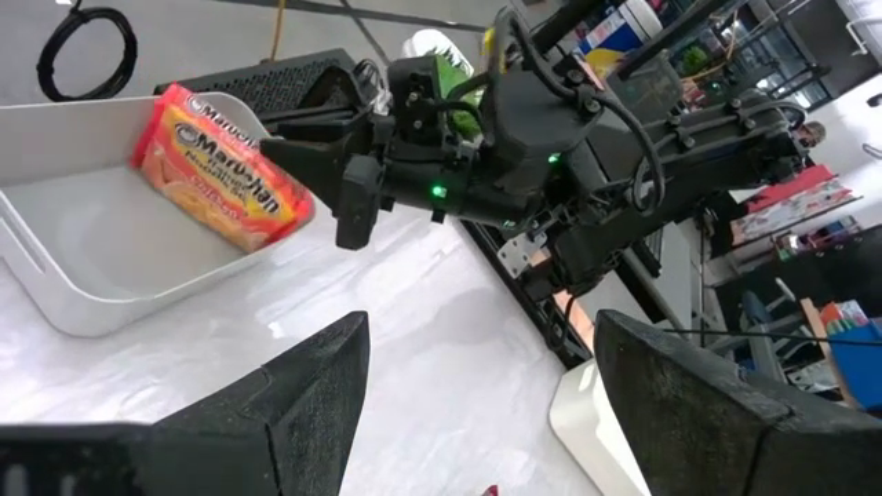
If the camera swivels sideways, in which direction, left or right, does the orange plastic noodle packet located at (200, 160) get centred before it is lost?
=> left
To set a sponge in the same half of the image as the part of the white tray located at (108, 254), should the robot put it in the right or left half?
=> left
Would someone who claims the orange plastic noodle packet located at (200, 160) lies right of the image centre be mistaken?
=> yes
